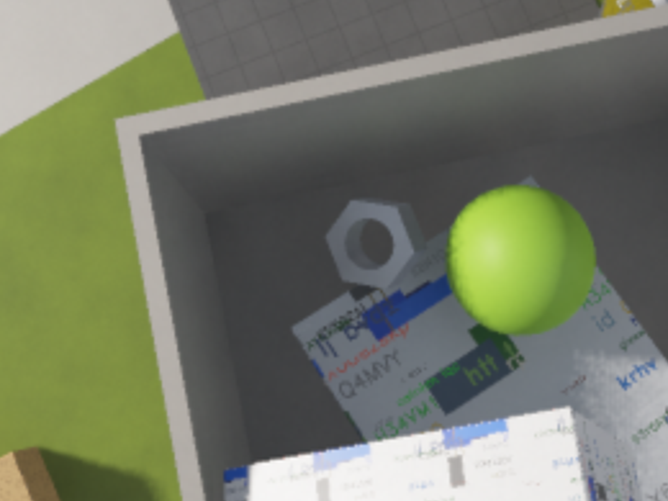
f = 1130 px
- Give me the range from the camera to the spot at pixel (x=435, y=165). Measure in centimetres.
- The spot at pixel (x=435, y=165) sits about 65.9 centimeters away.
- Find the depth of the spot at pixel (x=594, y=11). Measure in centimetres.
- Depth: 67.0 centimeters.
- What depth would a depth sensor at the camera report for the spot at pixel (x=378, y=250) (centimetres)?
- 65.4 centimeters.
- From where this photo was taken, how far away is the spot at pixel (x=360, y=222) (centimetres)?
- Somewhere near 54.1 centimeters.
- What's the distance to the spot at pixel (x=481, y=314) from the camera position (centimetres)?
- 50.3 centimeters.
